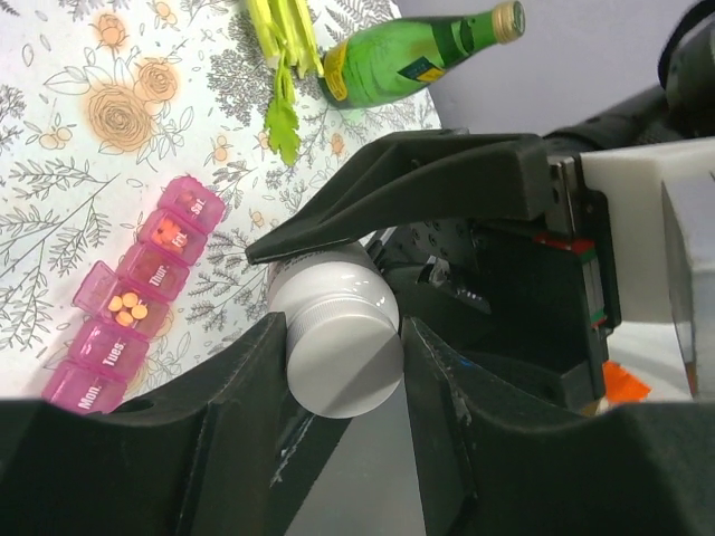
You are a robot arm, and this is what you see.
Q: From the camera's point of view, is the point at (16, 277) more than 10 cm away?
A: yes
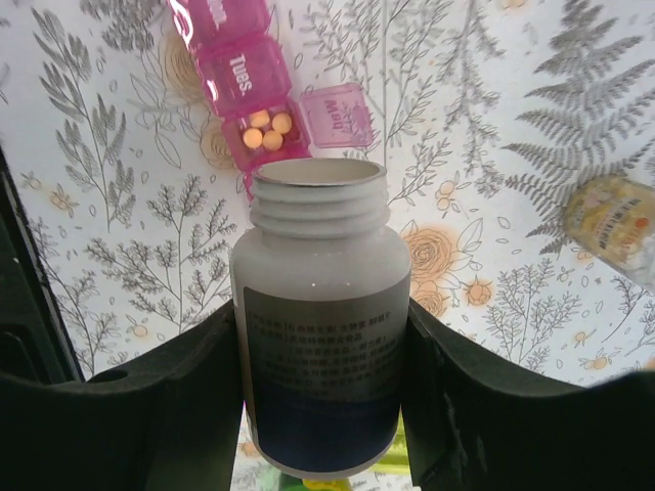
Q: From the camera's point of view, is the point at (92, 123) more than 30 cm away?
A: no
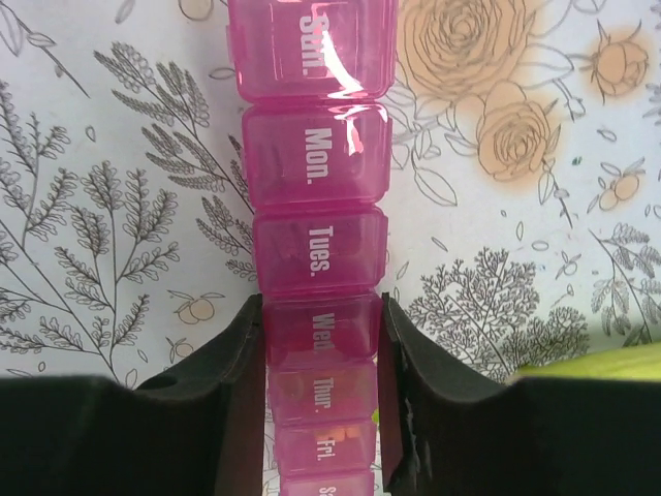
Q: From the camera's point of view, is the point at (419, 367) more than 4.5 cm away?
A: yes
